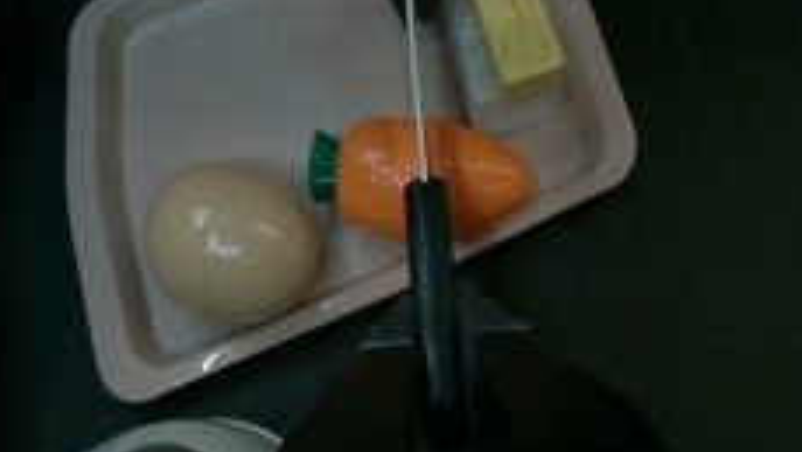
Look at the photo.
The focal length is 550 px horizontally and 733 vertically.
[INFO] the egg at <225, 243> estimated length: 6.1 cm
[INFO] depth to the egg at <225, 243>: 19.2 cm
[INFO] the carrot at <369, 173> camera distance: 20.6 cm
